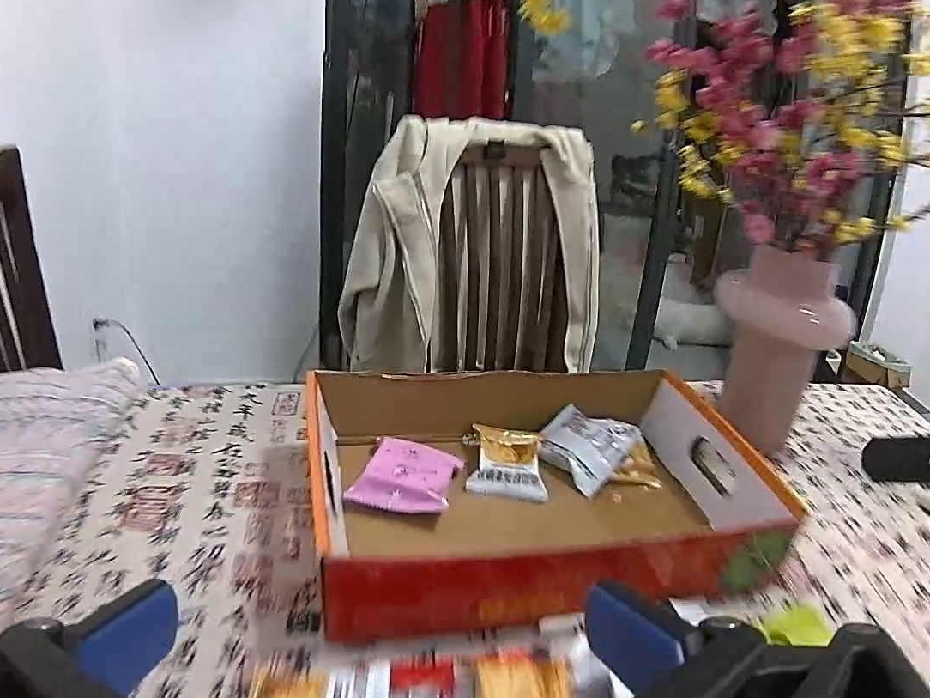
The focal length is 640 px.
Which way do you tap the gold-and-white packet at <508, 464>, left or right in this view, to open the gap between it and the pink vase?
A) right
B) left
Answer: B
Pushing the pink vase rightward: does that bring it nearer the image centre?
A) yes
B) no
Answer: B
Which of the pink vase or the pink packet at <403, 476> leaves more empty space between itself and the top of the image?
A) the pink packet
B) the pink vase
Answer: A
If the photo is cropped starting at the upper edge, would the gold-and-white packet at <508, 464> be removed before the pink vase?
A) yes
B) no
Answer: B
